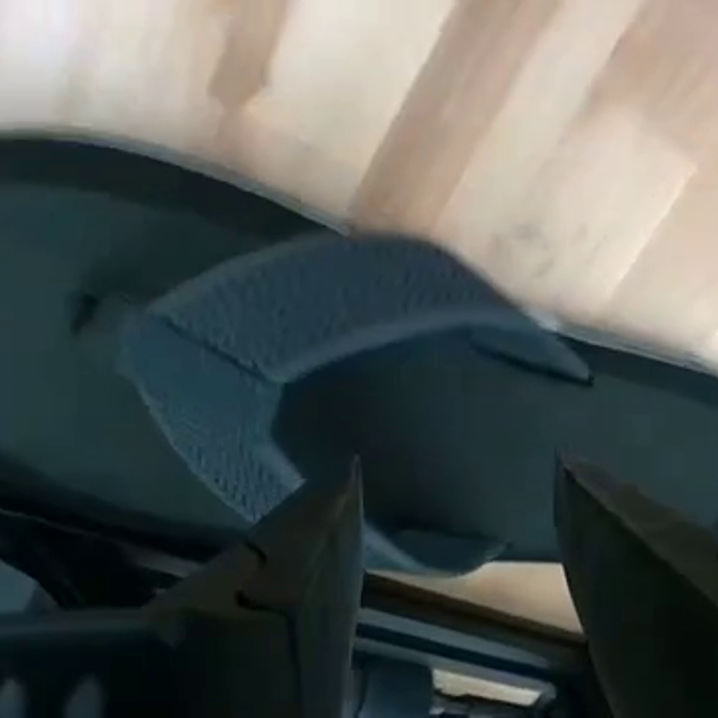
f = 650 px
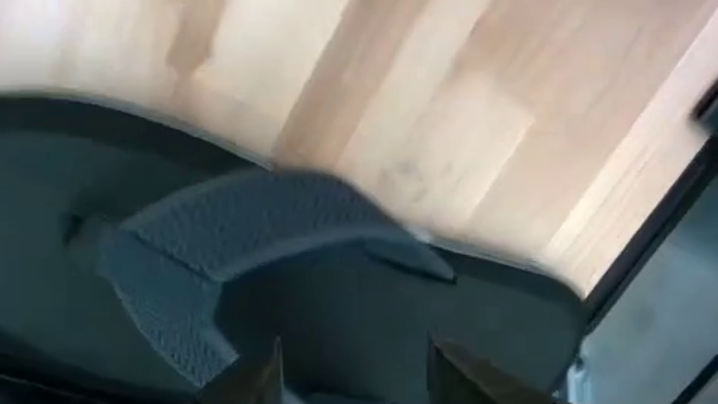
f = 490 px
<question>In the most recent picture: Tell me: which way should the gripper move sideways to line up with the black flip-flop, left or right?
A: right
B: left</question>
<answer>B</answer>
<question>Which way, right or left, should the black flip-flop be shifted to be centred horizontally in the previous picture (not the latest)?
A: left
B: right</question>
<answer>B</answer>
